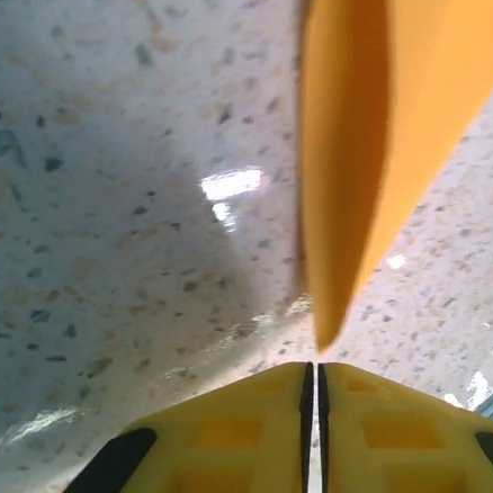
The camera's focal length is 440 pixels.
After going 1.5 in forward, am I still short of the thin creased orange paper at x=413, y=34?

nope

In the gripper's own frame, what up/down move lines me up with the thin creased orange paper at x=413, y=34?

Shift 2.6 in up.

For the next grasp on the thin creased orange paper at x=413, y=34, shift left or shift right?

That's right.

